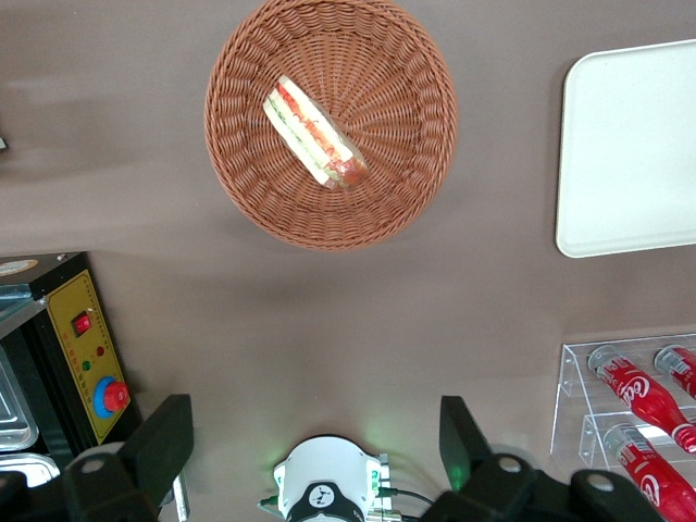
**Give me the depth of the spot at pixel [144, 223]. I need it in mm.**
About 582mm

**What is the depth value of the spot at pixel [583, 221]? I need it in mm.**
About 589mm

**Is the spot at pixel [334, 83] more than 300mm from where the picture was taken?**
Yes

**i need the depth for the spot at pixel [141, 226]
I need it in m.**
About 0.584m

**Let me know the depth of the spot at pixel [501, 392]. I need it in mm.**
About 696mm

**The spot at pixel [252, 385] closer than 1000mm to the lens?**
Yes

